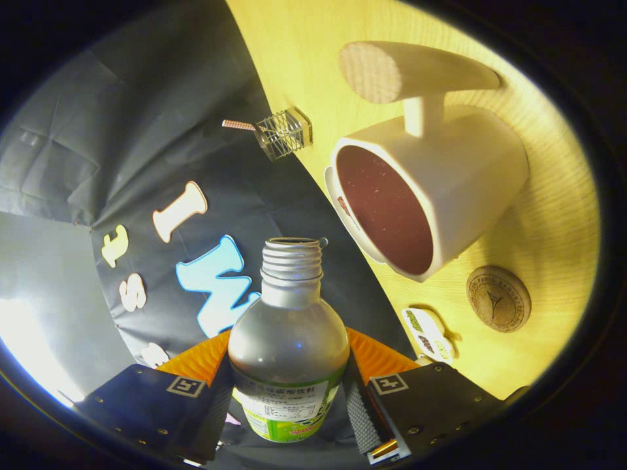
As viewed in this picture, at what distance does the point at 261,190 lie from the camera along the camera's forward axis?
27.52 inches

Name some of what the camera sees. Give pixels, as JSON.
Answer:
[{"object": "wooden table", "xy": [544, 215]}, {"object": "striped straw", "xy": [240, 125]}, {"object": "clear plastic bottle", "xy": [288, 339]}, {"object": "white cup", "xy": [439, 189]}, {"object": "round cork coaster", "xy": [498, 298]}]

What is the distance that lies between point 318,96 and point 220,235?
59.1 cm

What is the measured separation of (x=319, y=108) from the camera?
0.922 ft

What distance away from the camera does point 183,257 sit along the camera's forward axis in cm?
68.6

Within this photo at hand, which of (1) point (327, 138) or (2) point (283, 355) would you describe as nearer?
(2) point (283, 355)

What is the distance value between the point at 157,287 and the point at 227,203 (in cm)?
49.6

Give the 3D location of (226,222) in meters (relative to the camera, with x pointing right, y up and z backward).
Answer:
(-0.297, 0.052, -0.691)

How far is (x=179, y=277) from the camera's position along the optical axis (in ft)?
2.207

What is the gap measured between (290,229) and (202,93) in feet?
2.216

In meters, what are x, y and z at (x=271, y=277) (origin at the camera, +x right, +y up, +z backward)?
(-0.018, -0.022, -0.092)

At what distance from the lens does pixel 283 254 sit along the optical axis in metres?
0.091

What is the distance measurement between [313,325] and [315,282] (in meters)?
0.023

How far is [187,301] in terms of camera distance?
0.650m

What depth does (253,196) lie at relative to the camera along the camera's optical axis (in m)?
0.698

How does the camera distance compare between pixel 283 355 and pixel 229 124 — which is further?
pixel 229 124

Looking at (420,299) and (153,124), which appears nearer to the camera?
(420,299)

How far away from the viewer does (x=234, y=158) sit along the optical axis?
739mm
